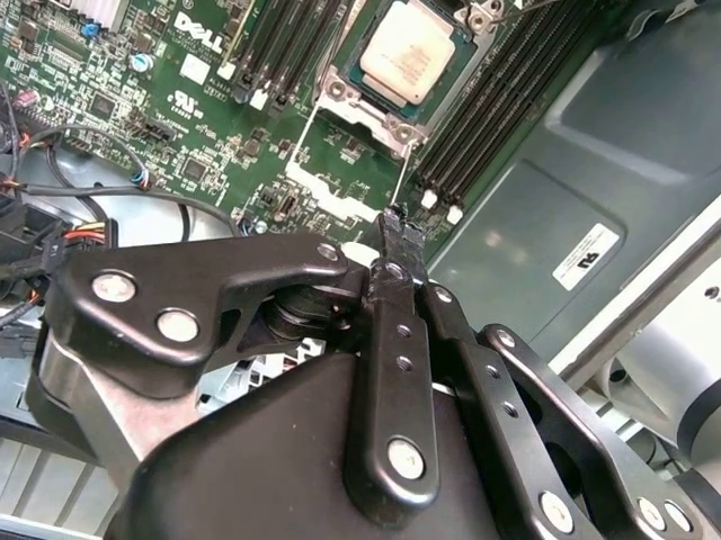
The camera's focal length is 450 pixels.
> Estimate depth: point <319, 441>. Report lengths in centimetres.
6.8 cm.
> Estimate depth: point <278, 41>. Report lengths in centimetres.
23.8 cm.
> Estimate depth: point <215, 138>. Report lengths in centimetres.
26.3 cm.
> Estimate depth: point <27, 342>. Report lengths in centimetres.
21.2 cm.
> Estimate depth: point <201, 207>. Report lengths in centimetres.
27.4 cm.
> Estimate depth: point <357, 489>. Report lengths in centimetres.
6.1 cm.
